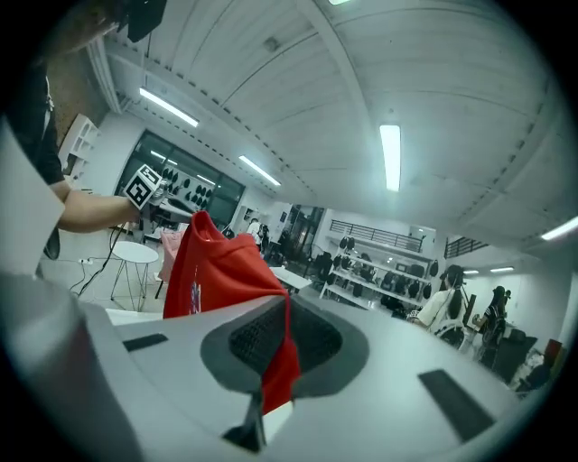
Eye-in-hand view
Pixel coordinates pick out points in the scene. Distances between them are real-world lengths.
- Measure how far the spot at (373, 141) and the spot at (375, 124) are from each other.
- 25 cm
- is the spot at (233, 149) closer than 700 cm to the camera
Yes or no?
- yes
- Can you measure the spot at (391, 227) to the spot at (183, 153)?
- 1048 cm
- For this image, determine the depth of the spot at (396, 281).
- 209 cm
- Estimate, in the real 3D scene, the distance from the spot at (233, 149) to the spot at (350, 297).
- 422 cm
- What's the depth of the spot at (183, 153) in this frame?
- 308 cm
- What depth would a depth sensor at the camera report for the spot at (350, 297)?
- 240 cm
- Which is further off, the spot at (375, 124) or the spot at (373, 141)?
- the spot at (373, 141)
